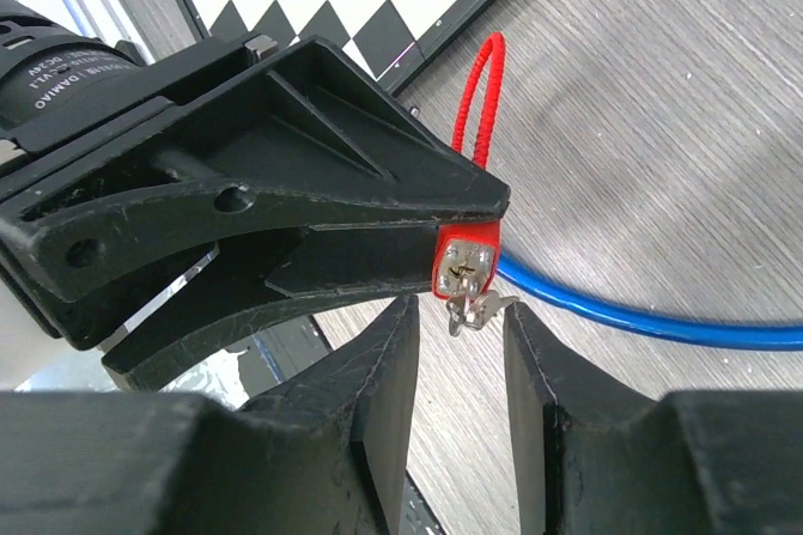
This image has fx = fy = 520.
What distance along the pointing axis separates the jaws from the chessboard at (388,7)?
[A] 5.1 inches
[B] 32.0 inches
[C] 17.4 inches
[D] 9.4 inches
D
If you want to line up with the chessboard at (388,7), is it a left or a right move?
[A] right
[B] left
B
